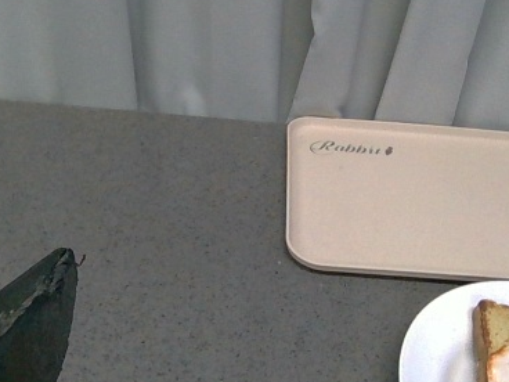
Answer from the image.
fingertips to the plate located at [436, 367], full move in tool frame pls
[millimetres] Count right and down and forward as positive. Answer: 123, 245, 186
